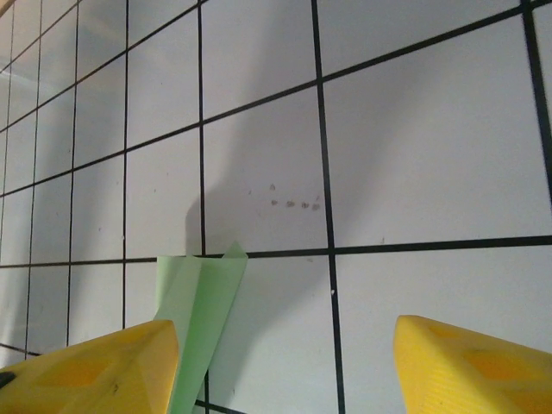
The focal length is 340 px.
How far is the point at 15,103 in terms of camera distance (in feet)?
1.579

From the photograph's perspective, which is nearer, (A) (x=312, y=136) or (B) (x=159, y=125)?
(A) (x=312, y=136)

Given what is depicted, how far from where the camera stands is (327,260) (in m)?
0.190

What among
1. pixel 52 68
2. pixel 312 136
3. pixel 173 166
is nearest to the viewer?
pixel 312 136

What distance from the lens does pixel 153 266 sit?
276 mm

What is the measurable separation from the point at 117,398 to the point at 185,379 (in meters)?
0.198

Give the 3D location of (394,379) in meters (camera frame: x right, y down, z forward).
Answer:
(0.058, 0.082, 0.164)

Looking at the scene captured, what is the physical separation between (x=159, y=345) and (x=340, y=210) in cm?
12.7

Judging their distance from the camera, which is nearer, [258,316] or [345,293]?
[345,293]

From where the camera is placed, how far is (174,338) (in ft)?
0.305

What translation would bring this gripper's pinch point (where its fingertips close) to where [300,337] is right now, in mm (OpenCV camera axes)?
(12, 38, 102)

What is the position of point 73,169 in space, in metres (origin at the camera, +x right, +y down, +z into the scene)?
(-0.219, -0.045, 0.367)

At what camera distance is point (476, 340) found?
0.241 feet

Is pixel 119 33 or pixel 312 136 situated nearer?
pixel 312 136

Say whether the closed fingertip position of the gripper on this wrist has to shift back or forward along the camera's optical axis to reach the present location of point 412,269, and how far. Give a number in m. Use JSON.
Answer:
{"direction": "forward", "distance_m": 0.071}

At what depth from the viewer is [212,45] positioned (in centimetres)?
25.6

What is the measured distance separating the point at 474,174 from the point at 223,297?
16.5 cm

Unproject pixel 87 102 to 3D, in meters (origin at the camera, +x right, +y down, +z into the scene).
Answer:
(-0.201, -0.116, 0.360)

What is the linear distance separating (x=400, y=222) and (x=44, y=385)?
15.2 centimetres

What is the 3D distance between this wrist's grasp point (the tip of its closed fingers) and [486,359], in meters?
0.048

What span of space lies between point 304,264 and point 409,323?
11.6 cm

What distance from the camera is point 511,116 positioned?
0.480 ft

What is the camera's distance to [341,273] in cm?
18.4

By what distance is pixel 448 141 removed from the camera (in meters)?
0.159

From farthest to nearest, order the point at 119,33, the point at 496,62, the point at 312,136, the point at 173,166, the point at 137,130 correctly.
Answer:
the point at 119,33 → the point at 137,130 → the point at 173,166 → the point at 312,136 → the point at 496,62

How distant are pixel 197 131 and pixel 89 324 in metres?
0.217

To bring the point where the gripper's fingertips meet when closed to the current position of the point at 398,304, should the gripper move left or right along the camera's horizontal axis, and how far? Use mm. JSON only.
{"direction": "right", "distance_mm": 58}
